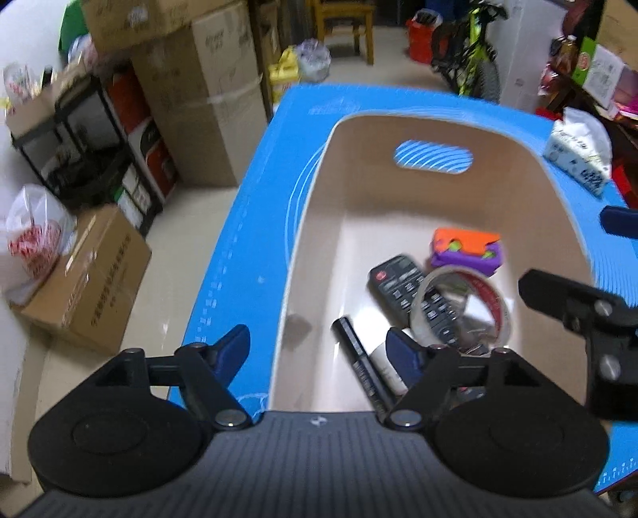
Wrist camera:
**Tell me the distance from the viewpoint to the surface at (154, 372). No need to be exact.**
8 centimeters or so.

**how far apart the surface at (270, 55) and the surface at (445, 310)
No need to be exact.**
I'd say 153 centimeters.

**Of the surface at (271, 401) and the surface at (84, 313), which lies nearer to the camera?**
The surface at (271, 401) is nearer.

**Find how much deeper the surface at (270, 55) is than the surface at (478, 274) in this image. No need to be exact.**
Roughly 100 centimeters farther from the camera.

**the depth at the surface at (445, 310)? No need to be exact.**
Estimated at 25 centimeters.

**Depth to the surface at (228, 208), please. No need to be exact.**
Roughly 102 centimeters from the viewpoint.

**What's the spatial distance between the surface at (84, 313) and the surface at (271, 401)? No need to be exact.**
It's about 77 centimeters.

